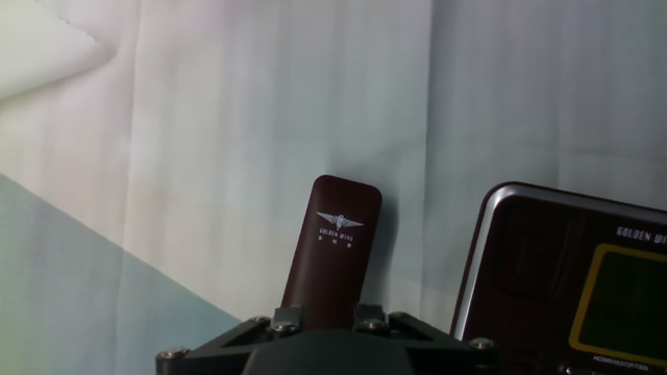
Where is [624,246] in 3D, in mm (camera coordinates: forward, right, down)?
(274, 167, 37)

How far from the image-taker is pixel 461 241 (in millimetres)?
334

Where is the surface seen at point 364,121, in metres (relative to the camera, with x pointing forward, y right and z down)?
(0.338, 0.020, -0.044)

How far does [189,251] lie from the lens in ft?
1.08

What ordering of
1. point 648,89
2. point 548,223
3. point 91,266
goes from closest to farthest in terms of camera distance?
point 548,223, point 91,266, point 648,89

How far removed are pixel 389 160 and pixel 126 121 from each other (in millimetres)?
188

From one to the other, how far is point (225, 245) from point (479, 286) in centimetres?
17.1

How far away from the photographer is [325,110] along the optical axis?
1.109ft

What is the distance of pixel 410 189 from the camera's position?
1.102 feet

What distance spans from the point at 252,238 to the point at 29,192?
15.7 centimetres

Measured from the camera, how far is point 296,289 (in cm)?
29.5

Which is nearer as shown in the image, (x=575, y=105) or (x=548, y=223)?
(x=548, y=223)

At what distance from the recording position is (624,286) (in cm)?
27.7

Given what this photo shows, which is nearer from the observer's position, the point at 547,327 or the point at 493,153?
the point at 547,327

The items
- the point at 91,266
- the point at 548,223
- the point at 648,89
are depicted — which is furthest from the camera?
the point at 648,89

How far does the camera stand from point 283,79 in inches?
13.33

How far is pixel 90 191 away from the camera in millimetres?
329

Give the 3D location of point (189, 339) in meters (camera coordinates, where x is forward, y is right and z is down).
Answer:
(0.324, -0.101, 0.107)

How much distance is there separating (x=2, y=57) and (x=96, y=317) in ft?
0.63

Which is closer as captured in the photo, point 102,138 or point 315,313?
point 315,313

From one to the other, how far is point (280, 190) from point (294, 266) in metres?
0.06

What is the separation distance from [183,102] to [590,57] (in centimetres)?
29.7

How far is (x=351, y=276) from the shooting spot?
0.973ft
